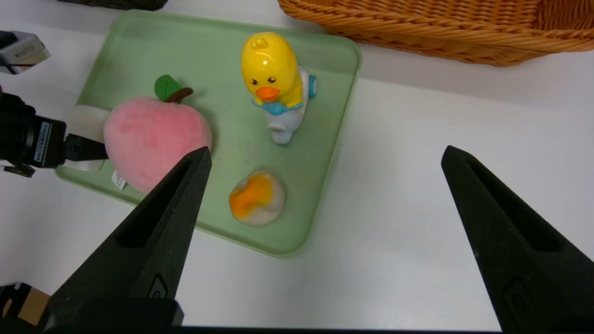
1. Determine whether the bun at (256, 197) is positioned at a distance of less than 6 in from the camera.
no
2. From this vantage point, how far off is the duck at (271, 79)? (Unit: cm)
approx. 26.6 cm
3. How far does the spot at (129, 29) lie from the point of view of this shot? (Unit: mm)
approx. 461 mm
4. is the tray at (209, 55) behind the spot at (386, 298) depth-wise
yes
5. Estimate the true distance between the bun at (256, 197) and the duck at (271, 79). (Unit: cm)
approx. 11.6 cm
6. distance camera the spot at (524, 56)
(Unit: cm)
approx. 28.7 cm
